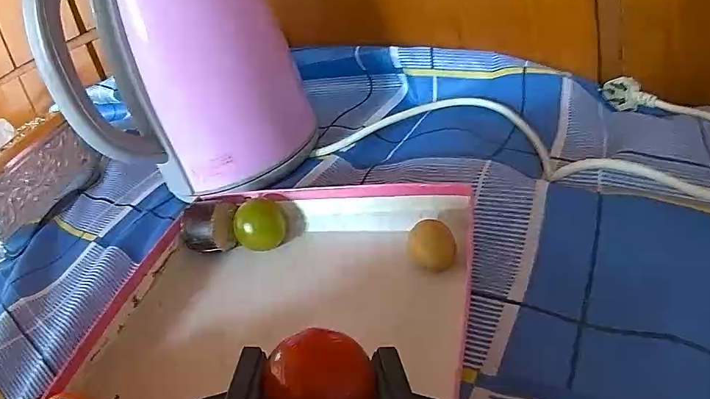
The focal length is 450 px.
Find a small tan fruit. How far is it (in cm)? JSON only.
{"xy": [430, 244], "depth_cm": 22.8}
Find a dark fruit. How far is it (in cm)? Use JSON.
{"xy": [205, 230], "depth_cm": 27.9}
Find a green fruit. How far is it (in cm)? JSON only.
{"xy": [259, 224], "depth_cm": 27.5}
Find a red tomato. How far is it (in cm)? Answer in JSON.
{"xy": [319, 383], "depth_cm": 10.2}
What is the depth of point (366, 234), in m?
0.270
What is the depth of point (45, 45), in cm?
23.7
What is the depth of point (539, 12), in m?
0.340
